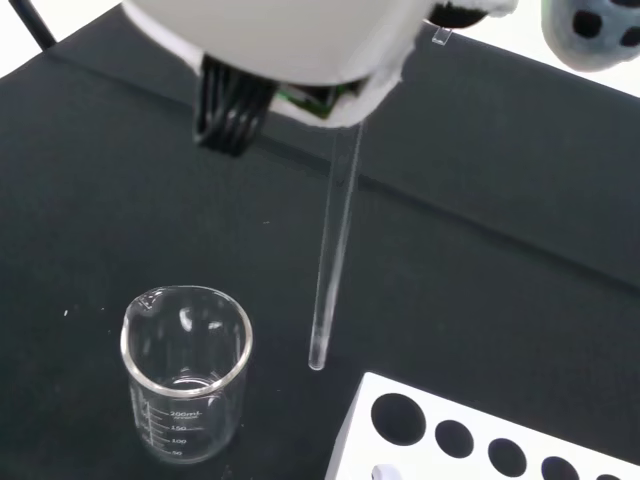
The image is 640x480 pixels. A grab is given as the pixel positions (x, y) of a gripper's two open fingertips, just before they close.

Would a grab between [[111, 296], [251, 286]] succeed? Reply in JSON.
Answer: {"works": false, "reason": "misses"}

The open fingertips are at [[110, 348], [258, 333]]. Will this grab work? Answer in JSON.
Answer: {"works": true}

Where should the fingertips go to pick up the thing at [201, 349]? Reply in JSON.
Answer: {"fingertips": [[104, 369], [268, 360]]}

